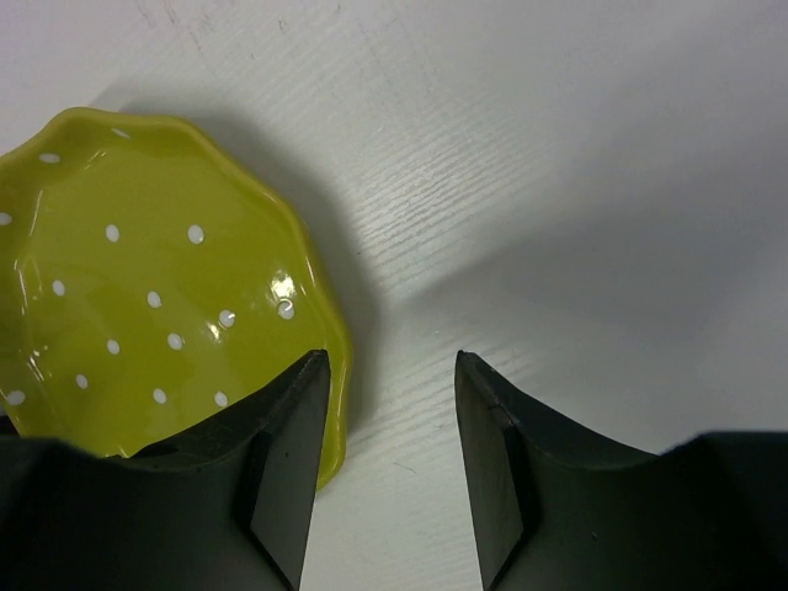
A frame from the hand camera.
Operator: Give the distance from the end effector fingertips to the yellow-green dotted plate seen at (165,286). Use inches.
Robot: 5
